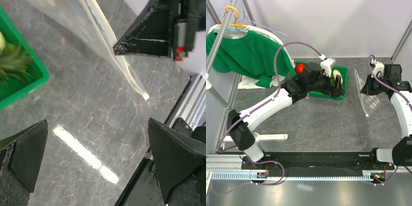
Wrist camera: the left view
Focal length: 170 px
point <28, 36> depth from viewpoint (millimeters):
406
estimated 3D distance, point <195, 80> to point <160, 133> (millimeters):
599
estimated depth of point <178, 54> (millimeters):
209
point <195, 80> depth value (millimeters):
630
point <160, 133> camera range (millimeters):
119
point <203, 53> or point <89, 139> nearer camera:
point <89, 139>
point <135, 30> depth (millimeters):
224
